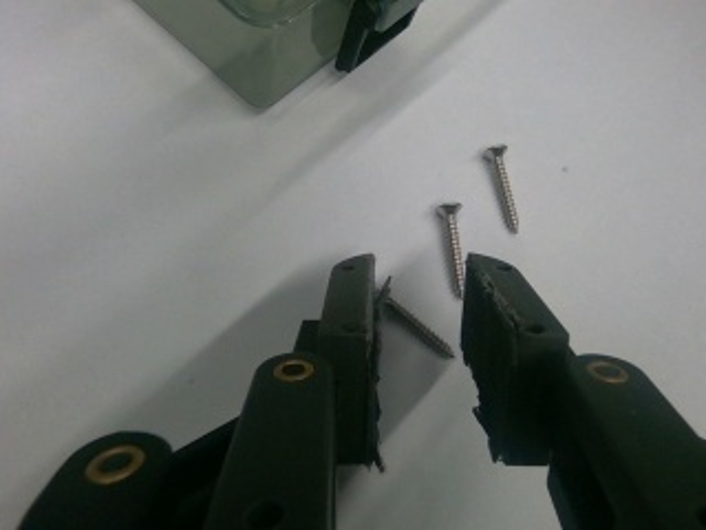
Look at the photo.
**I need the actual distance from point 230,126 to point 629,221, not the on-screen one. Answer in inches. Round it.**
5 inches.

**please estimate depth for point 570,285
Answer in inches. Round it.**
5 inches.

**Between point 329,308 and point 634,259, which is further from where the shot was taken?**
Point 634,259.

